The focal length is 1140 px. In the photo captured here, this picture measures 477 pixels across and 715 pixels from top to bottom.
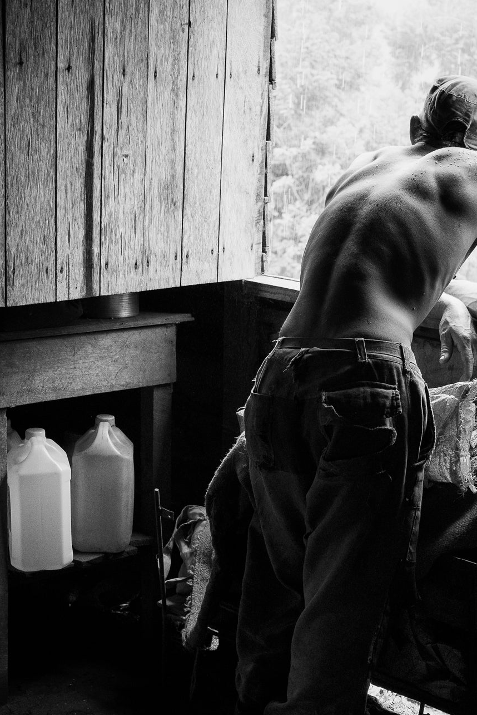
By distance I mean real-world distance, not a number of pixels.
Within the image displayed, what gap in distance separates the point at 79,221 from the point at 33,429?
0.79m

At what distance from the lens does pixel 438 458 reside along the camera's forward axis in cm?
329

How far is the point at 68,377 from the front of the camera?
13.3 feet

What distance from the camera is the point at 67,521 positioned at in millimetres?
4187

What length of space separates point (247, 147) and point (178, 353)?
39.4 inches

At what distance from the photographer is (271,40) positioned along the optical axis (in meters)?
4.41

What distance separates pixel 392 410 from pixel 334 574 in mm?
466

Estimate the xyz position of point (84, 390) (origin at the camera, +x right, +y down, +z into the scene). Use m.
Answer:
(-0.55, 0.12, 4.11)

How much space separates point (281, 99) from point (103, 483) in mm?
1617

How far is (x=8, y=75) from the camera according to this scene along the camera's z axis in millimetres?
3580

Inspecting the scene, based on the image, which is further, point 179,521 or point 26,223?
point 179,521

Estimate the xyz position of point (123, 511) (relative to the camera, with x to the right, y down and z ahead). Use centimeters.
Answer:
(-43, 58, 430)

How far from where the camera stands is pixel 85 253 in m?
3.88

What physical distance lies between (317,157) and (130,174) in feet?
2.61

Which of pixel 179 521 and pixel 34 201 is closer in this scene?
pixel 34 201

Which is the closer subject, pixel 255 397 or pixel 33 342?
pixel 255 397

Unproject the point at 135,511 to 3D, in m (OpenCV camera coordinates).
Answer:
(-0.41, 0.61, 4.56)

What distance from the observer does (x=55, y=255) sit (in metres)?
3.80

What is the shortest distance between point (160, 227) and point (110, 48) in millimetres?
631

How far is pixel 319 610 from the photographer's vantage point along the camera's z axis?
10.0 feet

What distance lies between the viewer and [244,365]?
4.62 m
